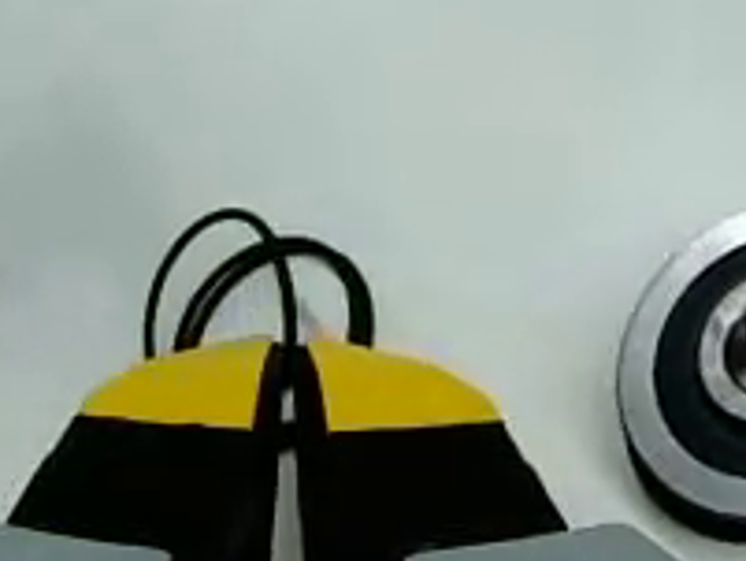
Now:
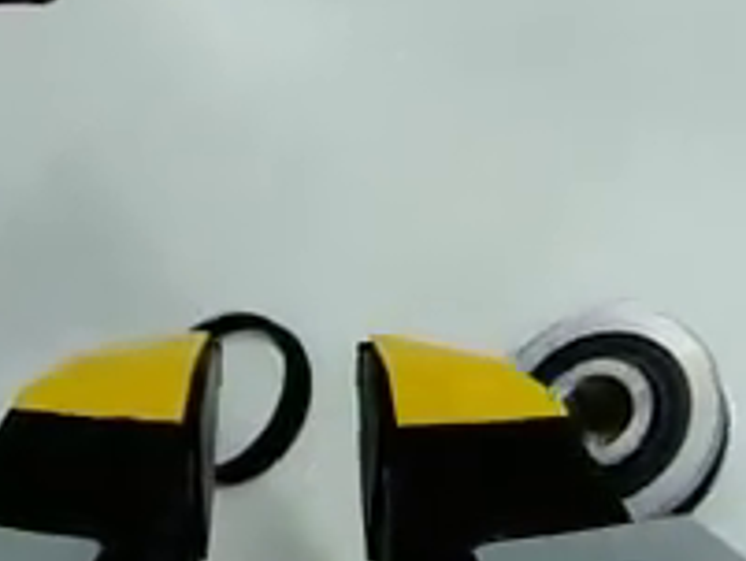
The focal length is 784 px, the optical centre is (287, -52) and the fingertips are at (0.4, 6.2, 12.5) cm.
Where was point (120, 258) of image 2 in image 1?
[128, 175]
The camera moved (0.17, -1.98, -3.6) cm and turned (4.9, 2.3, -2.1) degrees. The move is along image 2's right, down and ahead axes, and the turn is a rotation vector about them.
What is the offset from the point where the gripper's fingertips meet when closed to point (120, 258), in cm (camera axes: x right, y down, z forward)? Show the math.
Same point in image 1: (128, 175)
Lens distortion: too large to triangulate
Estimated depth ~ 22.9 cm
Right of the camera ~ -5.2 cm
Down from the camera ~ 9.7 cm
Offset = (right, down, depth) - fingertips = (-5.2, 9.7, 22.9) - (0.4, 6.2, 12.5) = (-5.6, 3.5, 10.4) cm
Is that point where the fingertips would close? no
